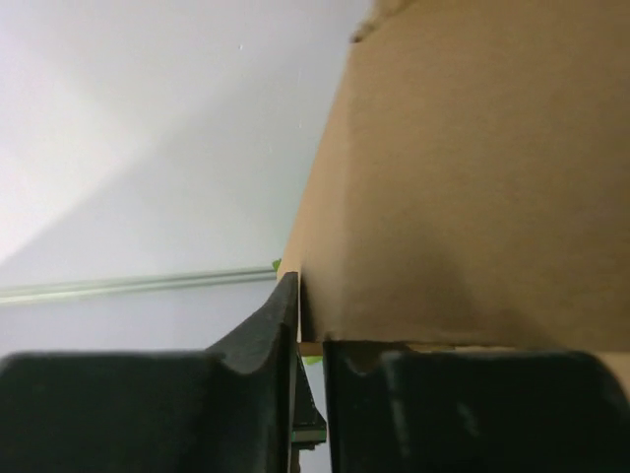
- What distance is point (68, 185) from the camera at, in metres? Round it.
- approx. 0.70 m
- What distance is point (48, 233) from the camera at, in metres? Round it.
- approx. 0.80 m
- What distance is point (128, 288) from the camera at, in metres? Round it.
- approx. 0.97 m
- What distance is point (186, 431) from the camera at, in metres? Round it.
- approx. 0.03 m
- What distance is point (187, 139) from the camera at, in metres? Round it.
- approx. 0.66 m
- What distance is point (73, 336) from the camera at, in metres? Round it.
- approx. 0.90 m
